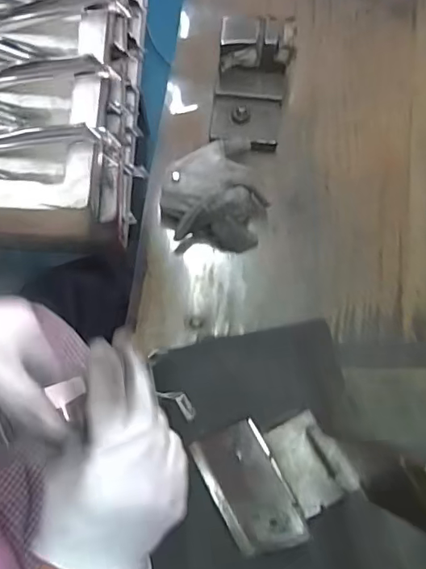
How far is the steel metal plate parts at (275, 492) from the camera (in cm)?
38.4
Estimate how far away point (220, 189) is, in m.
0.422
